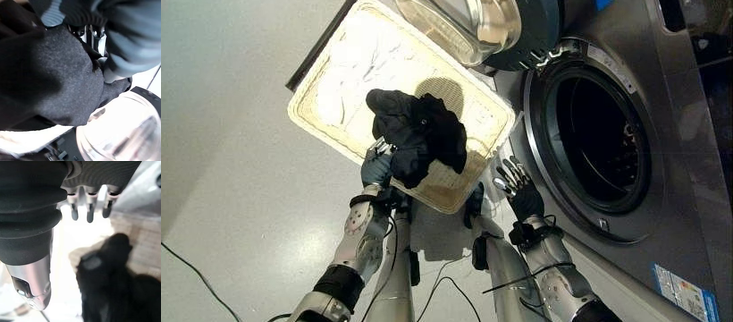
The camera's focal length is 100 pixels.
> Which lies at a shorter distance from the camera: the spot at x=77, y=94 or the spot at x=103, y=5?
The spot at x=103, y=5
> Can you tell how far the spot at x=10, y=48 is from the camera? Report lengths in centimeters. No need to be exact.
9 centimeters
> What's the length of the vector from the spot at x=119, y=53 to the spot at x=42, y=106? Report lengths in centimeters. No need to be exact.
7 centimeters
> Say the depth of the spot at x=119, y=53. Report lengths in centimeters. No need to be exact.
7 centimeters
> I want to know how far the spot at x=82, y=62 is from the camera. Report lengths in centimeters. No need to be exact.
9 centimeters
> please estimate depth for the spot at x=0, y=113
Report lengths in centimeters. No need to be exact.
9 centimeters
